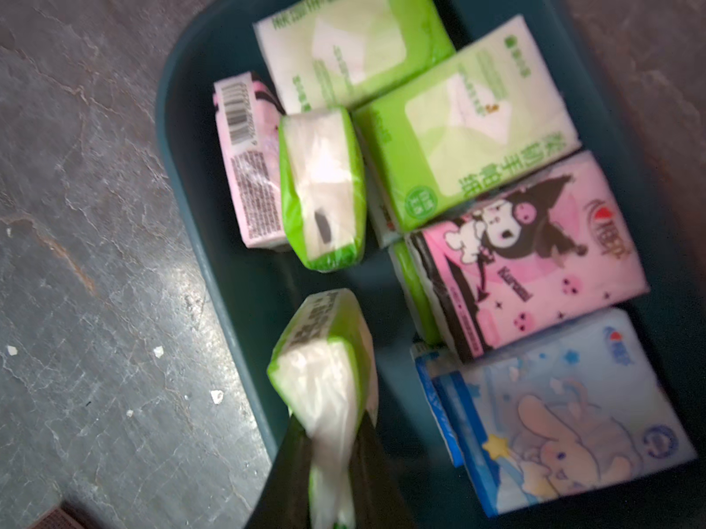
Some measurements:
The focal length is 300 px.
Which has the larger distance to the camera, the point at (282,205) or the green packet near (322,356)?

the point at (282,205)

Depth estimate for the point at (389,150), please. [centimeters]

12.2 centimeters

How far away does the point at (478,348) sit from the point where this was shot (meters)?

0.122 meters

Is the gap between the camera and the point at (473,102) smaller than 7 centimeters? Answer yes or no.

no

